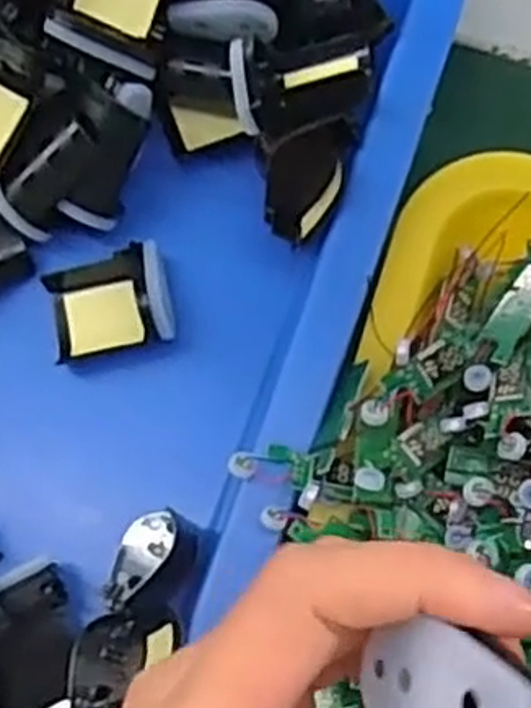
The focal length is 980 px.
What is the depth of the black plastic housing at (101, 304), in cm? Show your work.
Opposite edges: (54, 315), (170, 289)
Actual size ≈ 4.0 cm
Size in the image = √((170 − 54)² + (315 − 289)²) = 119 px
Depth = focal length × actual size / size in the image = 980 × 4.0 / 119 = 32.9 cm
